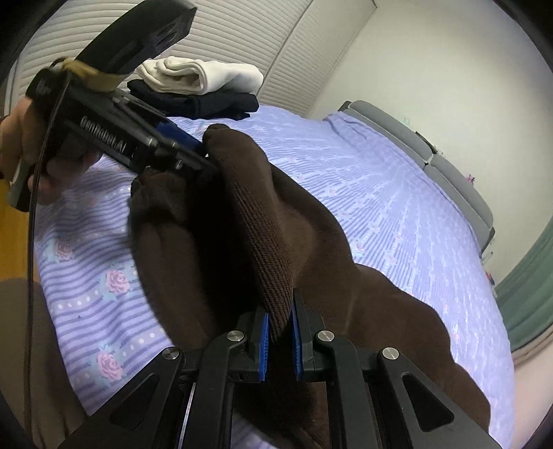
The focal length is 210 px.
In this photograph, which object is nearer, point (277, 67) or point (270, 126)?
point (270, 126)

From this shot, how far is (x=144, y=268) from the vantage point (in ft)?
0.402

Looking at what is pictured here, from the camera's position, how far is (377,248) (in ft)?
0.942

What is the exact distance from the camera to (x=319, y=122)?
1.052 meters

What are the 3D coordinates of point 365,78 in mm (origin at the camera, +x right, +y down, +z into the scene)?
(914, -1629, 1587)

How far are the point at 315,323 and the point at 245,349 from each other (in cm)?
3.0

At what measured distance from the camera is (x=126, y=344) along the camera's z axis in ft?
0.297

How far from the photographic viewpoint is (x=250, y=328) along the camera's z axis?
0.081 meters

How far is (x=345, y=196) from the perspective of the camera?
0.367 metres

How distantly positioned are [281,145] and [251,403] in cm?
44.4

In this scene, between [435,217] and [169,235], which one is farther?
[435,217]

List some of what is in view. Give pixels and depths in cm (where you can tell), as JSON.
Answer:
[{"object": "louvred wall", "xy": [242, 38]}, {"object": "brown pants", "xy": [277, 221]}, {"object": "stacked clothes", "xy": [200, 86], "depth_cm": 36.6}]

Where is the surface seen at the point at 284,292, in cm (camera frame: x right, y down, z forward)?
(0.4, 2.5, 9.6)

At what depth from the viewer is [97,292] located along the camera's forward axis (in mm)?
99

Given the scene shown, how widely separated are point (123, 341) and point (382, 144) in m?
1.613

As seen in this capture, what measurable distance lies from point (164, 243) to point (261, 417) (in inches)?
5.03

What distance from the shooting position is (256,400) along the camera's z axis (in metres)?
0.096

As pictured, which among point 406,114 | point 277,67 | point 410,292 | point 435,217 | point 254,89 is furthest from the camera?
point 406,114
